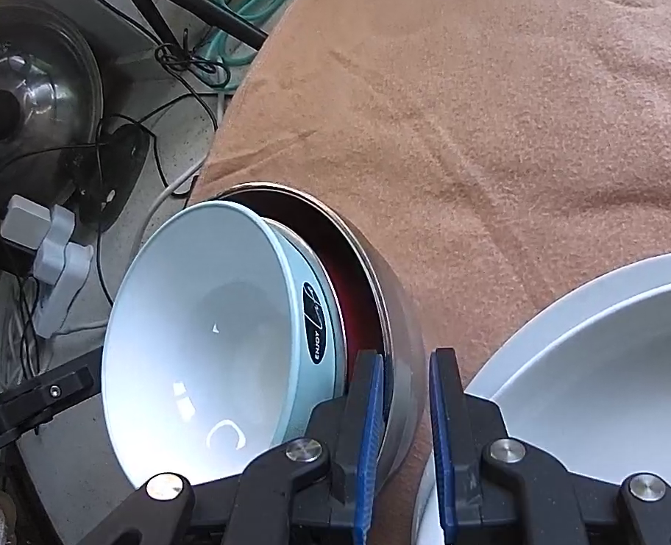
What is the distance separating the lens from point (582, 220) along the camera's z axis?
0.168 meters

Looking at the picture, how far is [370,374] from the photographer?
107 millimetres

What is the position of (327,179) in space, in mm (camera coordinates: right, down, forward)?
(-5, -52, 254)

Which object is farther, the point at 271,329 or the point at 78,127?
the point at 78,127

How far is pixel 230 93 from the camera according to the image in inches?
15.65

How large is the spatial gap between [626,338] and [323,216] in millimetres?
102

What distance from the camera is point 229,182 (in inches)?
11.93

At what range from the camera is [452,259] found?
0.197 meters

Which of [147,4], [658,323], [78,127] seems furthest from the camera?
[78,127]

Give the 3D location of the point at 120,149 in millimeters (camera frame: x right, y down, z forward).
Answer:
(-257, -137, 477)

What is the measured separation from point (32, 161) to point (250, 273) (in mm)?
506

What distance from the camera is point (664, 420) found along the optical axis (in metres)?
0.122

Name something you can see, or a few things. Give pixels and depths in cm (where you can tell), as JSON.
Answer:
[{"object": "steel bowl", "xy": [399, 323]}, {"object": "pale blue bowl", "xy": [212, 344], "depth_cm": 17.5}]

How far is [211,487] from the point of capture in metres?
0.077

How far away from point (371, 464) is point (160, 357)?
0.115m

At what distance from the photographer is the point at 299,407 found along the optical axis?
10.3cm

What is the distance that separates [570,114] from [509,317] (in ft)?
0.323
